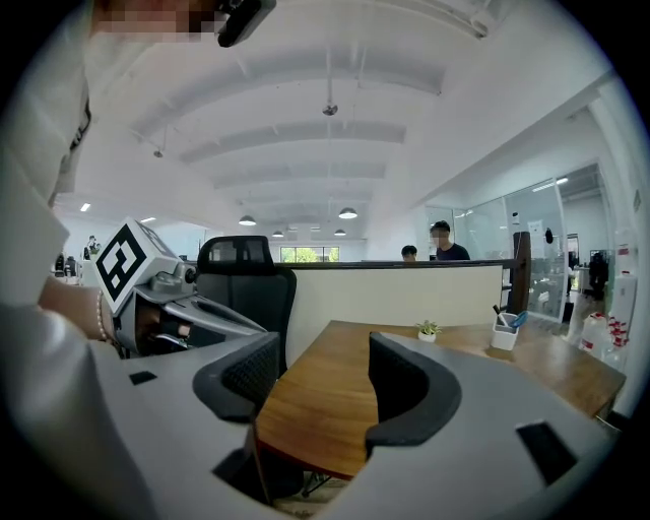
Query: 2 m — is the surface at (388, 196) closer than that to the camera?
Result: No
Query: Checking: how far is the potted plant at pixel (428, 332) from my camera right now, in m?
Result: About 0.44 m
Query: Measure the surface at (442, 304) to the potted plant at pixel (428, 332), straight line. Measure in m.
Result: About 0.43 m
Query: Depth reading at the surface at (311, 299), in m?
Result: About 0.75 m
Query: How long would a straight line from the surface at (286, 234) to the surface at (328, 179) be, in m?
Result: About 2.85 m
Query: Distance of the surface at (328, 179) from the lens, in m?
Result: About 4.24 m
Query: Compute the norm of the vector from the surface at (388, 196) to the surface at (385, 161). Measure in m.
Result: About 0.99 m
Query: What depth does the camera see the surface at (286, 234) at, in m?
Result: About 6.11 m
